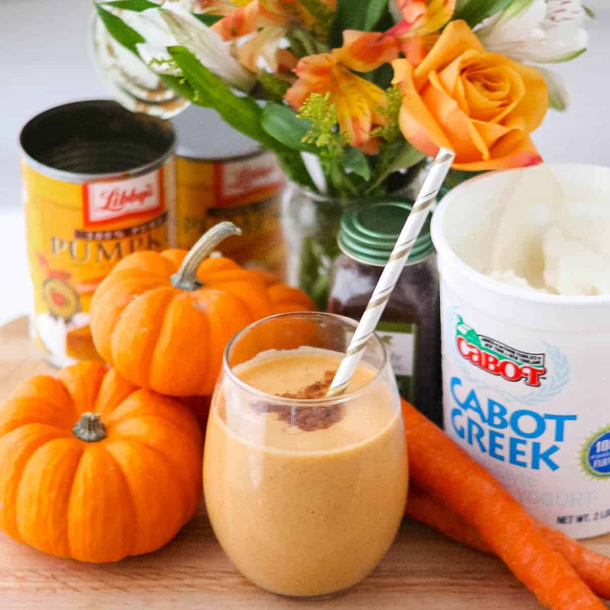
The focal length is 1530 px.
<question>Does the open can seen at (89, 210) lie farther from the camera than the stemless wine glass?
[A] No [B] Yes</question>
<answer>B</answer>
<question>Is the second can seen at (228, 191) nearer the camera than the paper drinking straw seen at (392, 271), or is it the reverse?
[A] the second can [B] the paper drinking straw</question>
<answer>B</answer>
<question>In three-dimensional space, how far apart are the bottle with green label seen at (404, 302) and the mini orange pumpkin seen at (180, 313)?
[A] 6.1cm [B] 10.4cm [C] 3.5cm</question>
<answer>B</answer>
<question>From the point at (421, 400), how far is the open can seen at (89, 210)?
[A] 18.7cm [B] 30.1cm</question>
<answer>A</answer>
<question>Checking: how far is the point at (421, 400) from my camera right now?
[A] 8.9cm [B] 73.9cm [C] 18.1cm [D] 36.5cm</question>
<answer>B</answer>
